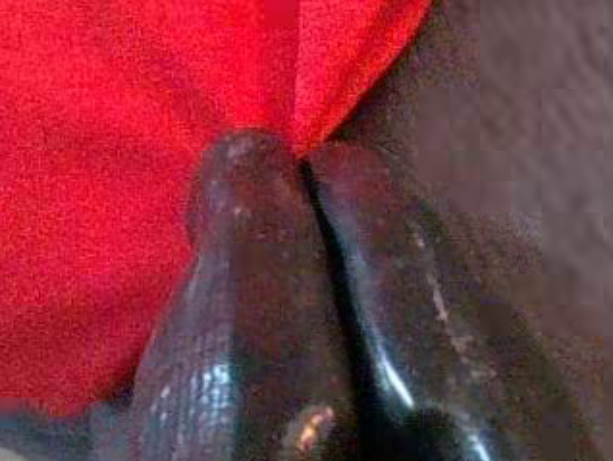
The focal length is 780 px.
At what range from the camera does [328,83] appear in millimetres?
99

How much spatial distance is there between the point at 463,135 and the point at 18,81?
0.200ft

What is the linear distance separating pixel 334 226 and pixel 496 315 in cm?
1.7

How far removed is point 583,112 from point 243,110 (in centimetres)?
4.2

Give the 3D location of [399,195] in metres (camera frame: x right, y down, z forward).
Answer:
(0.009, -0.003, 0.077)

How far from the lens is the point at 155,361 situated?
61 mm

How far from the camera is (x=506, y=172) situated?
0.328ft

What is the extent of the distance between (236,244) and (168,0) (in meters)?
0.050

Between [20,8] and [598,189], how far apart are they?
0.079 meters

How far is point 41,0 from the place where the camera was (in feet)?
0.335

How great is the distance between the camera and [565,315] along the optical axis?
95 mm

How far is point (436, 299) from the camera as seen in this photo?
0.213 feet

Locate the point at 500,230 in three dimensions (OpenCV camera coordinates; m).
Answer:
(0.024, 0.000, 0.100)

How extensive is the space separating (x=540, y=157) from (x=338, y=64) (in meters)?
0.027

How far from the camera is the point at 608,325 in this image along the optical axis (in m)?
0.092

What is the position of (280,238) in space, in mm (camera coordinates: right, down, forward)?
(-2, 1, 68)

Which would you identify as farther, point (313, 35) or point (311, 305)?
point (313, 35)

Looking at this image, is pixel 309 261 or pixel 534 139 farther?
pixel 534 139

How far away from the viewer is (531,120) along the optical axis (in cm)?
9.8

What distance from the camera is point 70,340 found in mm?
114

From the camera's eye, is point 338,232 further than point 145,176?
No
